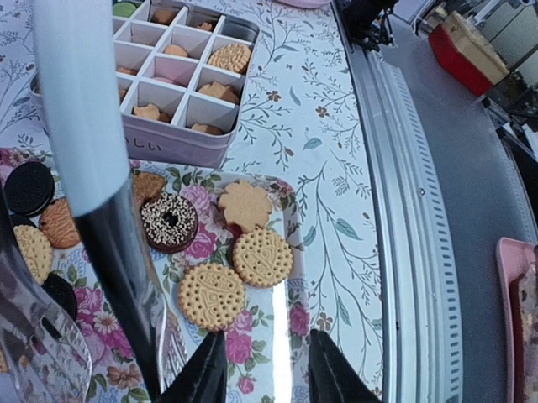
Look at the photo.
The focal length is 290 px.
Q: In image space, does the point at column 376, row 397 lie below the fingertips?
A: yes
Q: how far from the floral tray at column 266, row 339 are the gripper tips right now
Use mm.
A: 121 millimeters
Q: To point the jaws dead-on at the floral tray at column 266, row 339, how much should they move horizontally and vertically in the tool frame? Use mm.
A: left: 1 millimeter / down: 97 millimeters
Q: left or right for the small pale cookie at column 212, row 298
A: left
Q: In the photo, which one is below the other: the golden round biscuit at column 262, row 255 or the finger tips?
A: the finger tips
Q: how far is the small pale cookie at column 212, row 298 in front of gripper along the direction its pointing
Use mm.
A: 79 millimeters
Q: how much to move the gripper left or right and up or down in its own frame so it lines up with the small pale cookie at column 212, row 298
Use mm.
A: left: 39 millimeters / down: 58 millimeters
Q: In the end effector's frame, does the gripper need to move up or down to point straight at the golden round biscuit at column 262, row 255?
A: down
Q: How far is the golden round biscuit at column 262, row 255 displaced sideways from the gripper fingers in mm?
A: left: 4 millimeters
